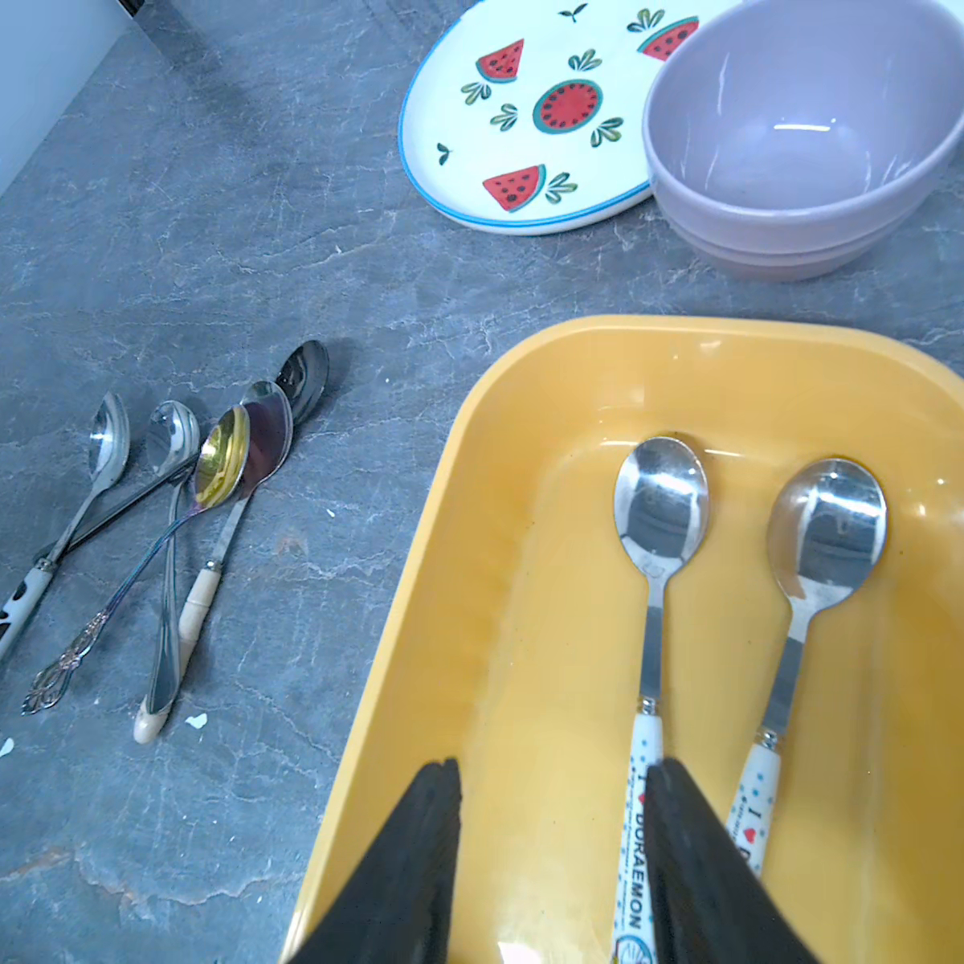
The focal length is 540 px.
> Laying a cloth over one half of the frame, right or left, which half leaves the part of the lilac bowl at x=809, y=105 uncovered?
Left.
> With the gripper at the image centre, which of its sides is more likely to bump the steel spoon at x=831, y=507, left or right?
Right.
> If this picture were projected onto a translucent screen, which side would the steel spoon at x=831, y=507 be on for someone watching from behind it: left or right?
Left.
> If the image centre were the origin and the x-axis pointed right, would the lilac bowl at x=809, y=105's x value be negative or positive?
Positive.
